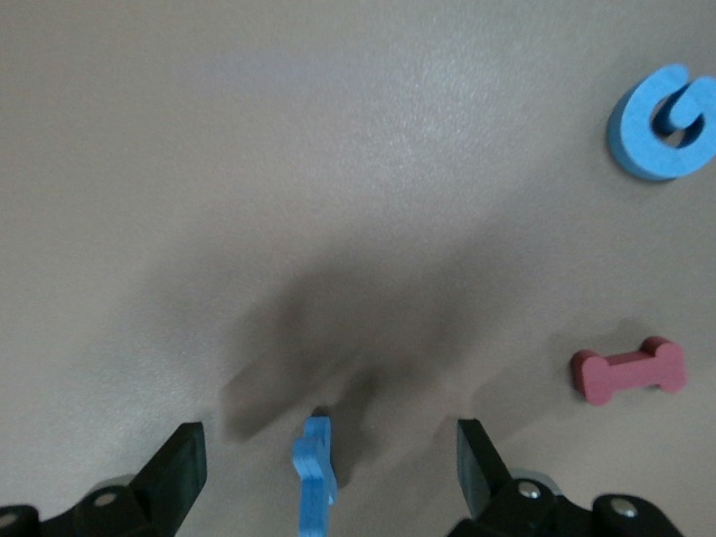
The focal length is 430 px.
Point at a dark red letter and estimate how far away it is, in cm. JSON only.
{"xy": [629, 369], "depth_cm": 13.9}
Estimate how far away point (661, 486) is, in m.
0.150
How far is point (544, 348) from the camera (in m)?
0.146
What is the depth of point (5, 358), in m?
0.156
